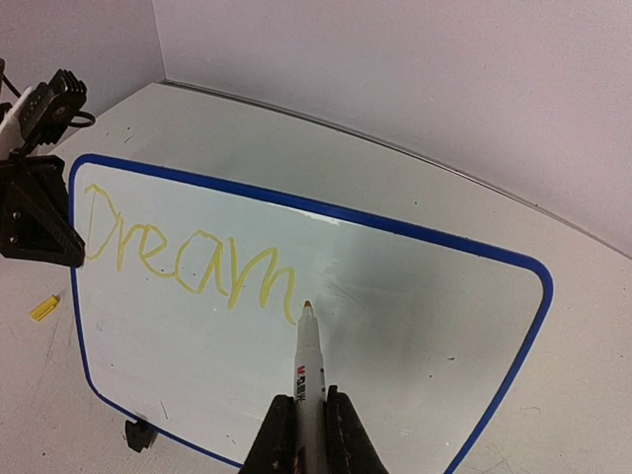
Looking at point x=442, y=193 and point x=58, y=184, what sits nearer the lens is point x=58, y=184.
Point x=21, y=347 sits 28.5 centimetres from the camera.
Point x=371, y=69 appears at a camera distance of 48.8 centimetres.
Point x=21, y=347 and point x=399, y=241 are 41.8 centimetres apart.
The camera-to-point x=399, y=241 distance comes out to 15.4 centimetres.
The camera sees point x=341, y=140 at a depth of 53.4 centimetres.
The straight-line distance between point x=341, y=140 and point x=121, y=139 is 39.2 centimetres.
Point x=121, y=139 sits 53.7 centimetres from the camera.
